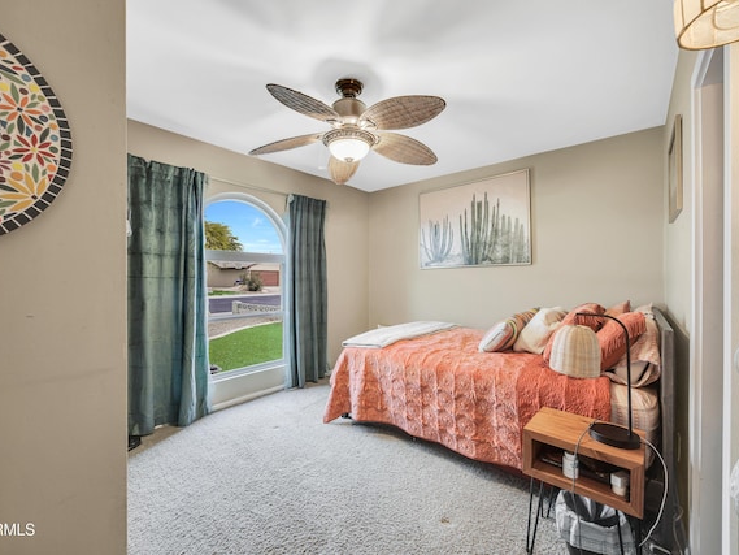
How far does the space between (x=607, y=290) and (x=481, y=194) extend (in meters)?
1.50

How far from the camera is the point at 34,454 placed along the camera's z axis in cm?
75

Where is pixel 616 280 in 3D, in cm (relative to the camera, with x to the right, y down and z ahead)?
(215, 2, 291)

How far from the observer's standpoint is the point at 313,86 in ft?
6.84

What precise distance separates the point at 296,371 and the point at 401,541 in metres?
2.31

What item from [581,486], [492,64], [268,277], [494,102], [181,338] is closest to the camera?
[581,486]

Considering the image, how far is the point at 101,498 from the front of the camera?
0.85 metres

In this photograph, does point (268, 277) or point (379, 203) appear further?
point (379, 203)

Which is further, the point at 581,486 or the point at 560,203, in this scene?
the point at 560,203

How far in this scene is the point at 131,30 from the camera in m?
1.55

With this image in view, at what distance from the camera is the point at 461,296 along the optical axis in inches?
149

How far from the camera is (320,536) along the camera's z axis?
5.11 feet

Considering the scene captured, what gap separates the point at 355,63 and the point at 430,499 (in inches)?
99.6

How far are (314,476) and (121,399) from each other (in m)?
1.48

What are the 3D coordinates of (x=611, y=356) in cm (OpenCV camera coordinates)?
(130, 43, 179)

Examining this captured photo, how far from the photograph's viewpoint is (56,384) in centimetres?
79

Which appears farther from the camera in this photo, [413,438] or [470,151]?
[470,151]

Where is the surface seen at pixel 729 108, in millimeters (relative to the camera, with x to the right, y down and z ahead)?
(922, -435, 866)

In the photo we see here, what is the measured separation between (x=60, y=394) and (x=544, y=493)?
231 centimetres

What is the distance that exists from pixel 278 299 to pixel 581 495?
318 centimetres

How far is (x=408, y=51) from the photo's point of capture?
5.78 feet

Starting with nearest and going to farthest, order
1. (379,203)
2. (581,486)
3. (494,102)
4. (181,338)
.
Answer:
1. (581,486)
2. (494,102)
3. (181,338)
4. (379,203)

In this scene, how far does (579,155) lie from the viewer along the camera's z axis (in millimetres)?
3069
